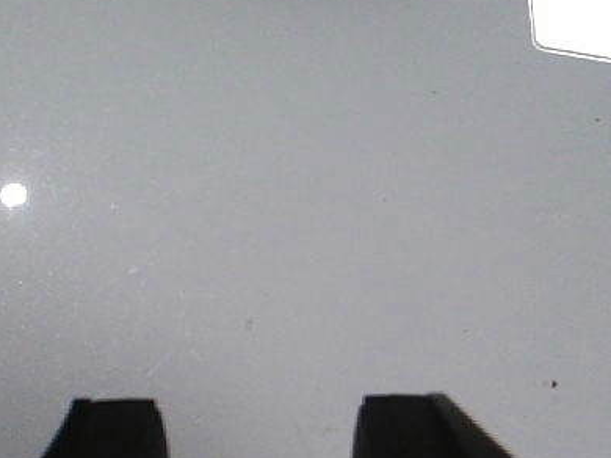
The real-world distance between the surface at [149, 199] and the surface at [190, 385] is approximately 10.1 centimeters.
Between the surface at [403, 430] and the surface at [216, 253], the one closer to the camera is the surface at [403, 430].
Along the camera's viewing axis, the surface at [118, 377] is 34.6 centimeters out.
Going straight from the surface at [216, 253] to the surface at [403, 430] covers 28.9 centimeters.
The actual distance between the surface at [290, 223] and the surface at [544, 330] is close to 13.8 centimeters.
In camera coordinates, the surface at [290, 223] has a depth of 40.3 centimeters.
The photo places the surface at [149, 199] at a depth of 39.5 centimeters.
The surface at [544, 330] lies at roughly 39.8 centimeters from the camera.
